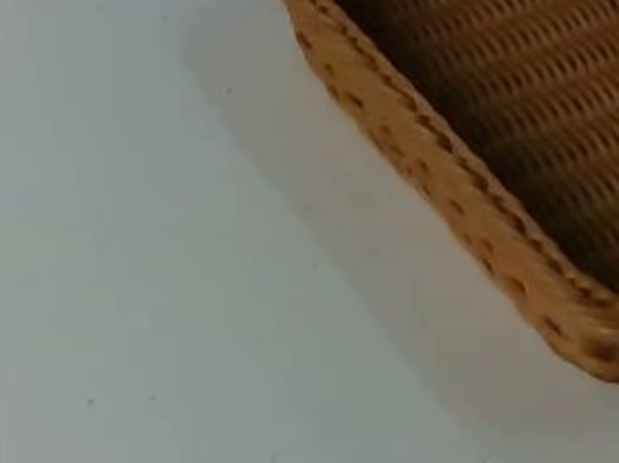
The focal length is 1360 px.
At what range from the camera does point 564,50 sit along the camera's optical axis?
2.072 ft

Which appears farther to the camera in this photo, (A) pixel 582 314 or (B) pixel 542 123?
(B) pixel 542 123

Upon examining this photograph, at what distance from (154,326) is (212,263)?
40 millimetres

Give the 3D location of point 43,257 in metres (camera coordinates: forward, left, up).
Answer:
(0.545, 0.107, -0.010)

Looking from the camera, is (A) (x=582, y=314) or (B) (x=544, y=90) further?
(B) (x=544, y=90)

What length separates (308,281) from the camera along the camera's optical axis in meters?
0.539

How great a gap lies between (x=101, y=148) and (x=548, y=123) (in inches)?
7.54

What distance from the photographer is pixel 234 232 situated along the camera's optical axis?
55.7cm

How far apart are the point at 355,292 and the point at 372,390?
49 millimetres

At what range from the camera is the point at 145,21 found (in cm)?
65.9

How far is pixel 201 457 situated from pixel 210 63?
8.87 inches

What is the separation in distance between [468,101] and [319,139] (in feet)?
0.218

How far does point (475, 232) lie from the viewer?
52.0 centimetres

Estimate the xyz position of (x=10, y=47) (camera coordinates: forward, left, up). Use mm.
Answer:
(644, 141, 87)

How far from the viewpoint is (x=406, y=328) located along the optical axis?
52.3 centimetres

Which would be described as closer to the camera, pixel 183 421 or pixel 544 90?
pixel 183 421

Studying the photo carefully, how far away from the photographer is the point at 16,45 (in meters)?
0.644

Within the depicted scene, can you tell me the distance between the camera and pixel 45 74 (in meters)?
0.629

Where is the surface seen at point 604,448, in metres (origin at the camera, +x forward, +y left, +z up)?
(0.487, -0.103, -0.076)

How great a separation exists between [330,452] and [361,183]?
14.0 cm

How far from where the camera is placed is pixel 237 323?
0.522 m
